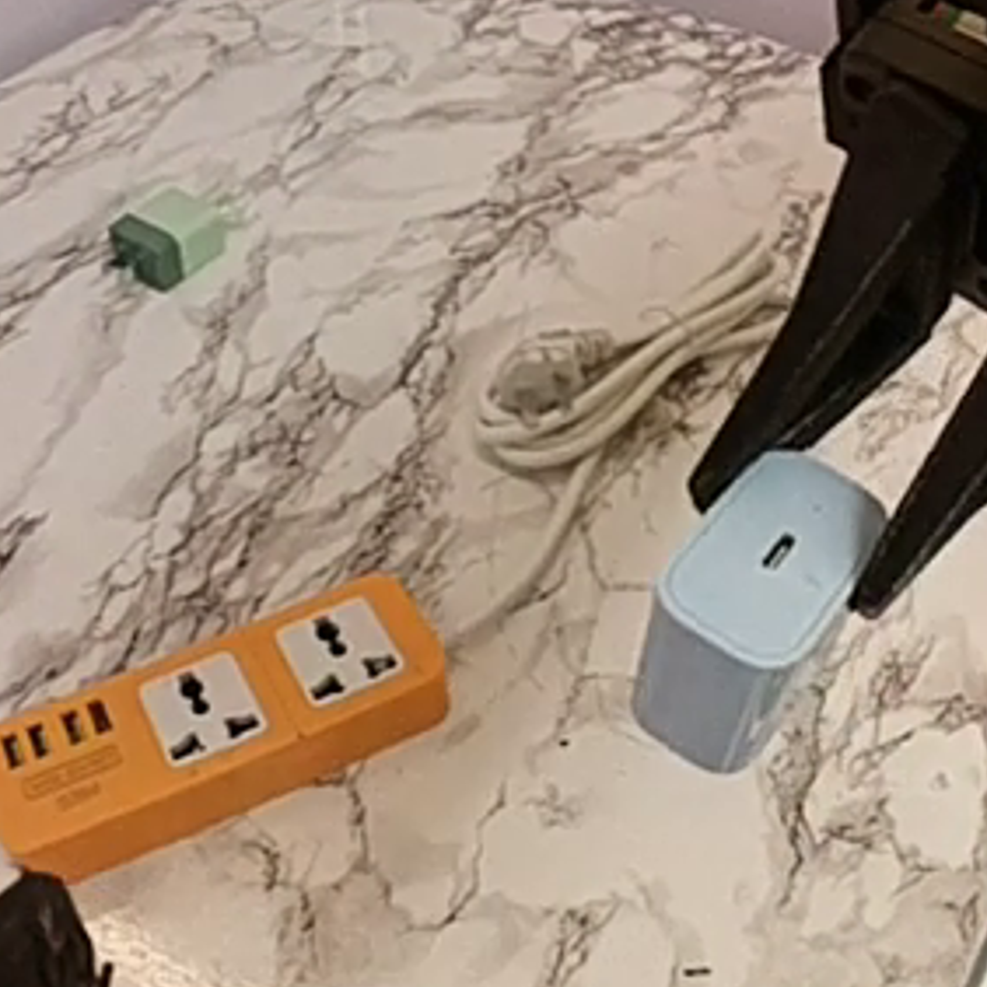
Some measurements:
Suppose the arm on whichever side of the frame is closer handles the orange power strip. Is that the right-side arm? no
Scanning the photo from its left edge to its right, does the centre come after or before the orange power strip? after
